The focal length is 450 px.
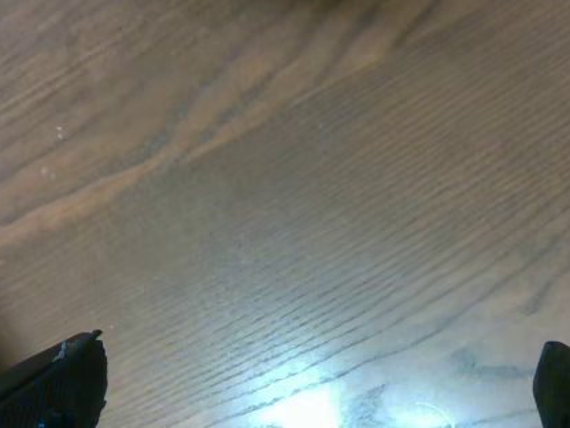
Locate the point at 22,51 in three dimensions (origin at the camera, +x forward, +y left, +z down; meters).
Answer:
(0.288, 0.164, -0.102)

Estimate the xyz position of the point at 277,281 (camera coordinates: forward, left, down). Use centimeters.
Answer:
(28.0, 0.4, 4.2)

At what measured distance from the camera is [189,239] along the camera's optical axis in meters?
0.28

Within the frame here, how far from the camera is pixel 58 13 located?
0.28 m

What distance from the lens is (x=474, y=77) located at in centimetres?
25.3

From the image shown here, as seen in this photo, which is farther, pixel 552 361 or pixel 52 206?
pixel 52 206

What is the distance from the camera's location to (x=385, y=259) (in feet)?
0.89

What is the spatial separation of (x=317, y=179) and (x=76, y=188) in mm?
154

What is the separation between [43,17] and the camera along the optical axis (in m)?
0.28

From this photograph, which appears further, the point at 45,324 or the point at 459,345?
the point at 45,324

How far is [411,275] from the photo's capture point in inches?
10.56

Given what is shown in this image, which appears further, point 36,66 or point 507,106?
point 36,66

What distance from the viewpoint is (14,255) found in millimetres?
302

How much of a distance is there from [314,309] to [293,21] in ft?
0.57

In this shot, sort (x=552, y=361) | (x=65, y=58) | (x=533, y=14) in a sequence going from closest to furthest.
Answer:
(x=552, y=361)
(x=533, y=14)
(x=65, y=58)

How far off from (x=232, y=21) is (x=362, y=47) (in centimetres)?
8.0

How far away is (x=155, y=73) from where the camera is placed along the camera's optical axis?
278 mm

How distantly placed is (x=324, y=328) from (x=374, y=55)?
16.9 cm

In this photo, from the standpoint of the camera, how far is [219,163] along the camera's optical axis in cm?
27.8

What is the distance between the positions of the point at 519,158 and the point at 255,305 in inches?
7.24

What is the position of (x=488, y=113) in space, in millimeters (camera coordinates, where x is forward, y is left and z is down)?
(253, -120, -59)

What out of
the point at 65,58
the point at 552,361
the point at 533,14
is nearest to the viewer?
the point at 552,361

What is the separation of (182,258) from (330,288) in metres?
0.10
